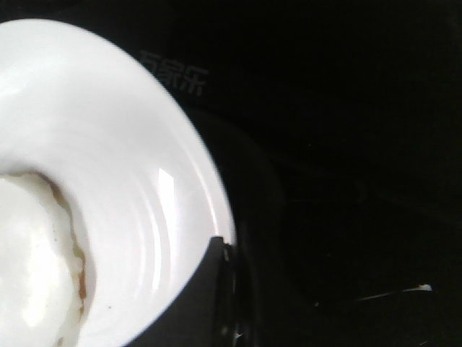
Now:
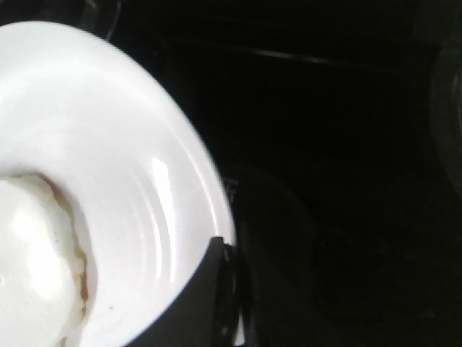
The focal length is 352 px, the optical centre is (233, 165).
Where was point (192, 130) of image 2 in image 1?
moved
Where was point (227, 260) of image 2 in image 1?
on the gripper
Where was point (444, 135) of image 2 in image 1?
out of view
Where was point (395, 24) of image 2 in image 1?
out of view
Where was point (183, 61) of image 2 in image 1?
out of view
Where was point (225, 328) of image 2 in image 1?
on the gripper
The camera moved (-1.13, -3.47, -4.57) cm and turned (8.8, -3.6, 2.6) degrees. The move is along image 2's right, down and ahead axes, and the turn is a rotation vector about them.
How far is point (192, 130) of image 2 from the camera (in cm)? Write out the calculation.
Same point in image 1: it moved, so can't triangulate
Depth by eye ≈ 12.8 cm
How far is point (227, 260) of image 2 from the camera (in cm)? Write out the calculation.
Same point in image 1: it moves with the camera, so can't triangulate
Depth by eye ≈ 9.6 cm
